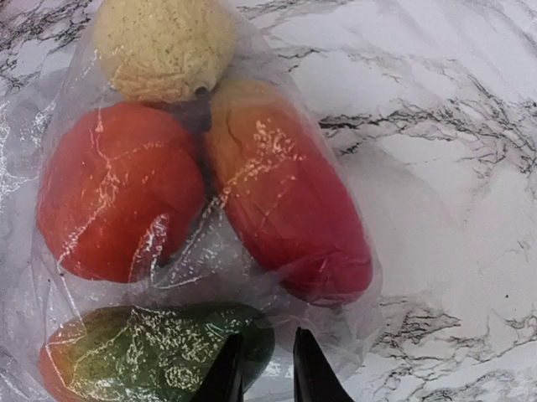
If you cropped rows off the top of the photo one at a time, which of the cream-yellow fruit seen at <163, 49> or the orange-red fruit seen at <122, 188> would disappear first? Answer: The cream-yellow fruit
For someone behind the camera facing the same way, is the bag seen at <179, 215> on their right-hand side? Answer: No
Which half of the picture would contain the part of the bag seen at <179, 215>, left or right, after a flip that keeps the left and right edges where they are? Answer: Left
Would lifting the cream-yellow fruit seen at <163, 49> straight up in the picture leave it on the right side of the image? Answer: No
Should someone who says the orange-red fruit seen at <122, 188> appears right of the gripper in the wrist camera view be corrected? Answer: Yes
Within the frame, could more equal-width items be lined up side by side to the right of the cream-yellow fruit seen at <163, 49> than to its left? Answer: Yes
